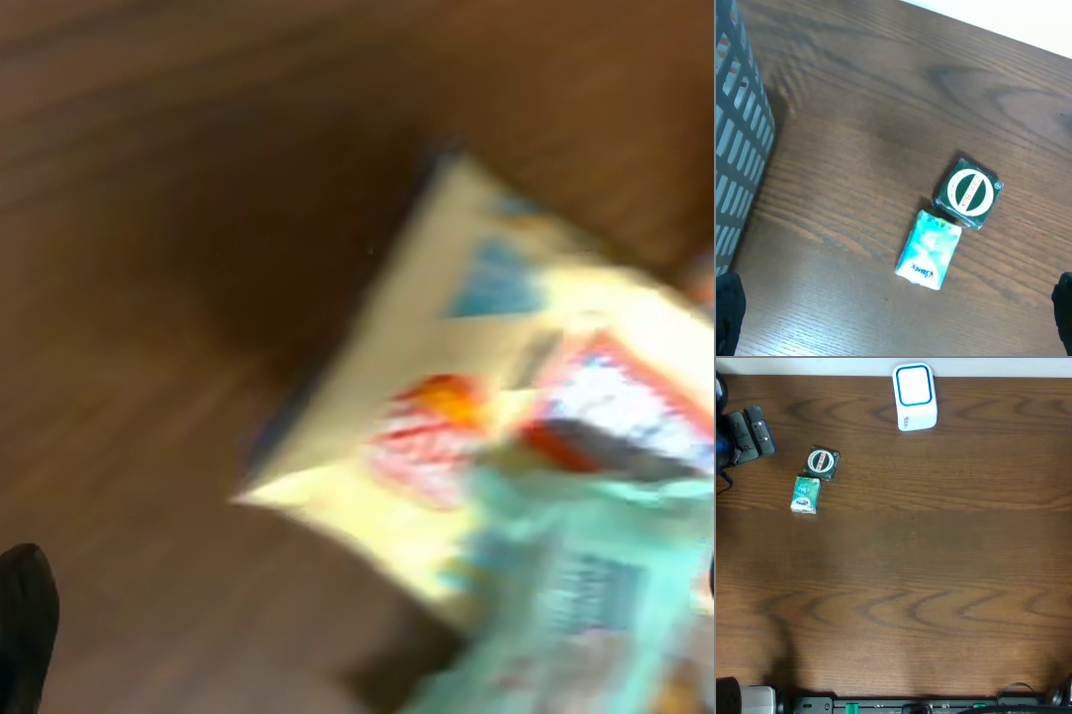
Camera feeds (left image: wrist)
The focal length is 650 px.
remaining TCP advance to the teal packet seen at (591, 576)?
7.8 cm.
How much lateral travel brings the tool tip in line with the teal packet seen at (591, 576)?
Right: 6.8 cm.
